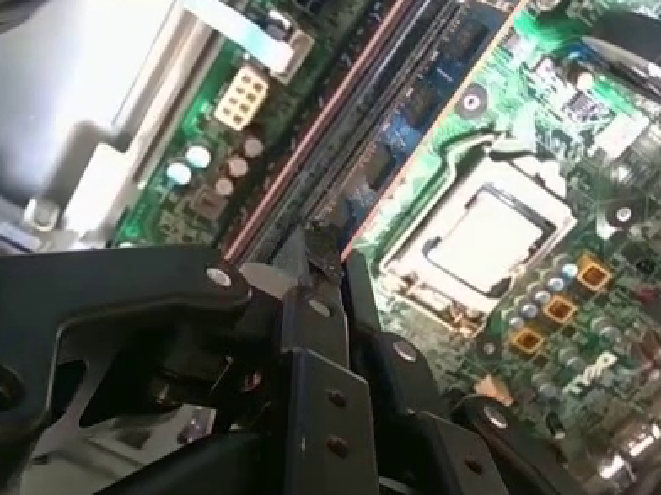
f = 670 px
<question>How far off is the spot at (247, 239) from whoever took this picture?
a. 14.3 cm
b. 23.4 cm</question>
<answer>b</answer>
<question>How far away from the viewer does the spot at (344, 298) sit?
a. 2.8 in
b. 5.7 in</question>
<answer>b</answer>
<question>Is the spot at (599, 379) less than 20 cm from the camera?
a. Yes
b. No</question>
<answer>b</answer>
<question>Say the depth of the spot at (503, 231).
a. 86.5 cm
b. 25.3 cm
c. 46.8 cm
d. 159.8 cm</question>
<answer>b</answer>
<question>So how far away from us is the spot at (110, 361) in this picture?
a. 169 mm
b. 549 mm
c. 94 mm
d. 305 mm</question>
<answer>c</answer>
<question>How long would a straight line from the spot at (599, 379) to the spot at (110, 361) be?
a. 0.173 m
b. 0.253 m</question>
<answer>b</answer>
